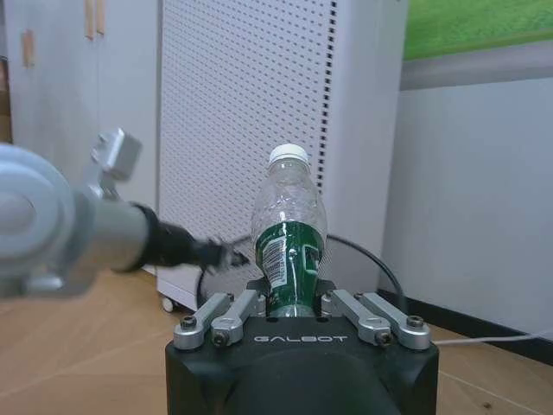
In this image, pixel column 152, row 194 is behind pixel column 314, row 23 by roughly 44.1 cm.
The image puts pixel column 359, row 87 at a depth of 61.9 cm.
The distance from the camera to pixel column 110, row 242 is 27.5 cm.
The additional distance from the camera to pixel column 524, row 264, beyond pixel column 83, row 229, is 59.7 cm.
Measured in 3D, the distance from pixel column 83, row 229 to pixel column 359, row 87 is 53.1 cm.
